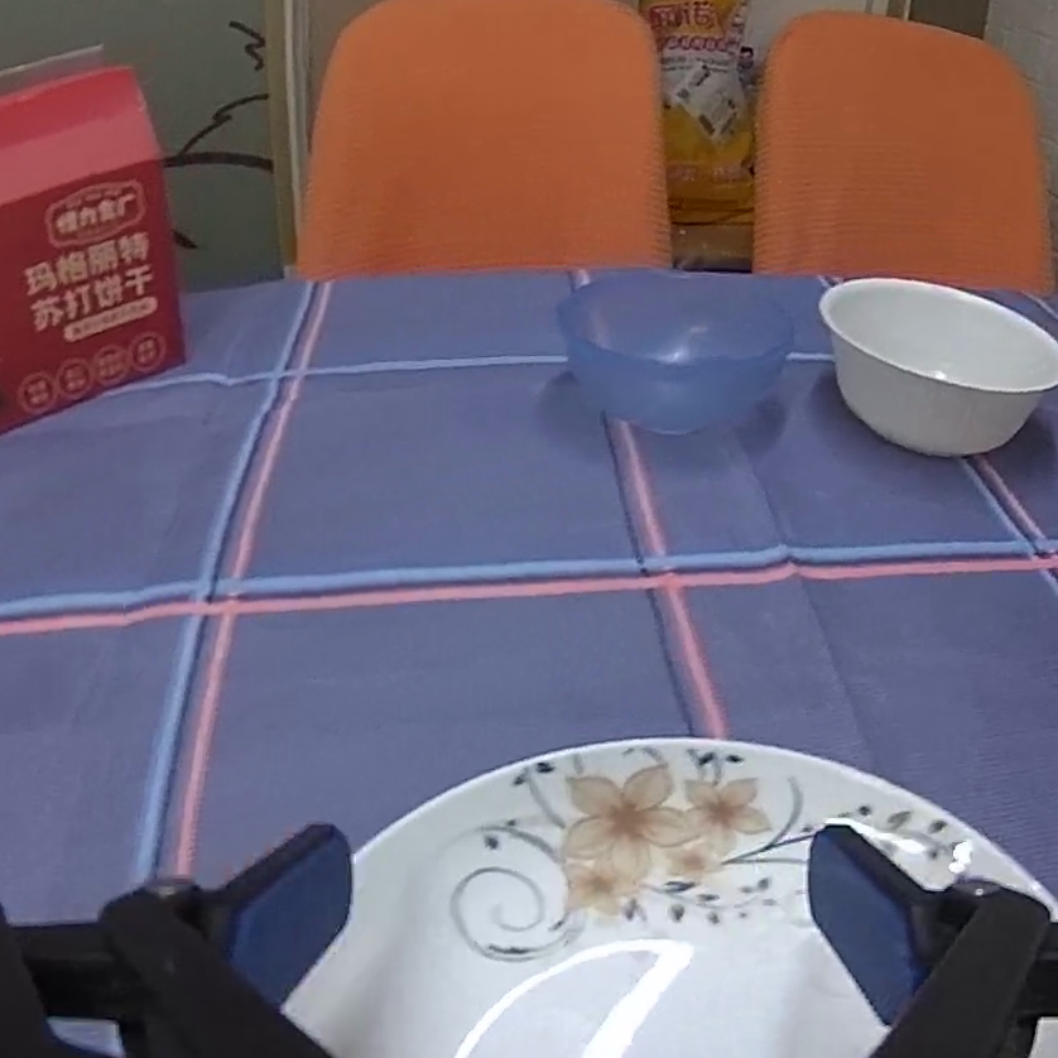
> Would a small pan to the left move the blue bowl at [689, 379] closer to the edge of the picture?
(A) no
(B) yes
(B)
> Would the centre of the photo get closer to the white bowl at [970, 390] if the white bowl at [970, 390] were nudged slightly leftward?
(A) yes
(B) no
(A)
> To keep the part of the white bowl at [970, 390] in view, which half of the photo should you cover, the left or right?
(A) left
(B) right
(A)
